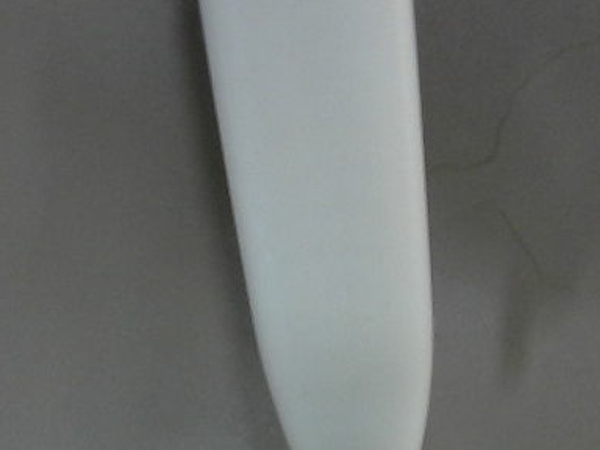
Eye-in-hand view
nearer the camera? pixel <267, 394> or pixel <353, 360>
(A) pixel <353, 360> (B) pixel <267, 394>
(A)
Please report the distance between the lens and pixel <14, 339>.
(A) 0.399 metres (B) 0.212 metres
(B)
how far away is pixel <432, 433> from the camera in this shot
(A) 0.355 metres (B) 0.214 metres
(B)
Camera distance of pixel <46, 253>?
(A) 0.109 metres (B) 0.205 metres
(B)
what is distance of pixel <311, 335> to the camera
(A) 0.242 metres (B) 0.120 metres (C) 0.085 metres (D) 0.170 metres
(D)
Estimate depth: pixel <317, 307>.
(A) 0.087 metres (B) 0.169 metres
(B)
